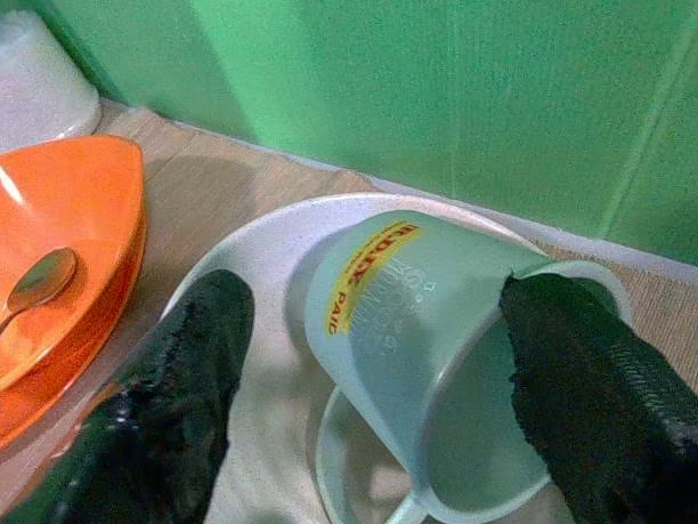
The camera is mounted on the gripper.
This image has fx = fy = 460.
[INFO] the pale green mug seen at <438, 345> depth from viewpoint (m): 0.114
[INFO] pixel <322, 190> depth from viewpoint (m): 0.293
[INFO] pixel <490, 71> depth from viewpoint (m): 0.185
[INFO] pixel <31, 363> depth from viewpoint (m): 0.186
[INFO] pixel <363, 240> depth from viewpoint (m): 0.159
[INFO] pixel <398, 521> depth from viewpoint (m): 0.140
